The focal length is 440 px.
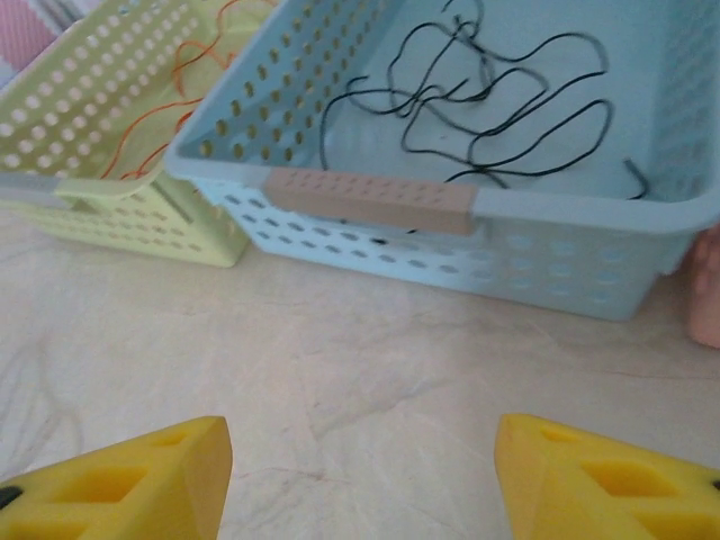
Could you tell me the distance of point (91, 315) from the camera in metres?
0.284

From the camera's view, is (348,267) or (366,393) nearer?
(366,393)

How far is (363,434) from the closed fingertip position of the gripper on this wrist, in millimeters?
104

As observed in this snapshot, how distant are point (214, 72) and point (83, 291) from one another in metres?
0.232

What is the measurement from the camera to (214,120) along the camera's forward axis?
0.710 ft

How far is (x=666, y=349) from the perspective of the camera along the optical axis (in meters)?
0.172

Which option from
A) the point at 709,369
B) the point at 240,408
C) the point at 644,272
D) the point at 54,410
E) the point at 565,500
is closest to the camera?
the point at 565,500

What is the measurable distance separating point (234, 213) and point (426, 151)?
0.120 metres

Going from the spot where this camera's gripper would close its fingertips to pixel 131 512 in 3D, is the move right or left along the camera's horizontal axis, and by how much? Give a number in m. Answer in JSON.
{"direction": "left", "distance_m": 0.031}

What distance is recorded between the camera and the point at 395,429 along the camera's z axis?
18.7cm

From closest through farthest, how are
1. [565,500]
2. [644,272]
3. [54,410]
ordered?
[565,500] → [644,272] → [54,410]

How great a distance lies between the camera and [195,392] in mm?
228

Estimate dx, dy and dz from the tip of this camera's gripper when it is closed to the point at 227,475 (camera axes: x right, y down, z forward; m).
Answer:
(-0.028, 0.008, 0.000)

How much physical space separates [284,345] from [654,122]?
22.1 centimetres

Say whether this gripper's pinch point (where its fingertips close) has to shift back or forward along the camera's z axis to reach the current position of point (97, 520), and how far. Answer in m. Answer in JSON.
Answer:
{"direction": "back", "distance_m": 0.036}

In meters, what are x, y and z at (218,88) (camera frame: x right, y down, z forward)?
(-0.067, -0.091, 0.218)

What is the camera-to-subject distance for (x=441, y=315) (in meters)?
0.210

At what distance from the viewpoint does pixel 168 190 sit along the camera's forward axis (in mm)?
206

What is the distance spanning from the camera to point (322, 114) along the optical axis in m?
0.296

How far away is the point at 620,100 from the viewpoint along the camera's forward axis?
0.242m

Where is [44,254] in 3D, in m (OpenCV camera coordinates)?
(-0.239, -0.013, 0.338)

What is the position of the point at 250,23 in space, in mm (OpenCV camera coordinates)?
(-102, -243, 429)

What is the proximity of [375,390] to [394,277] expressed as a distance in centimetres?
5.7

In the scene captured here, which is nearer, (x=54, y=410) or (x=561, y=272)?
(x=561, y=272)

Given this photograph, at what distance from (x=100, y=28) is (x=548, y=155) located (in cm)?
36.6

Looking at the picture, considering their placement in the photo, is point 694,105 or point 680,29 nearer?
point 694,105

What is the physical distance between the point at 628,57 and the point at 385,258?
0.641 ft
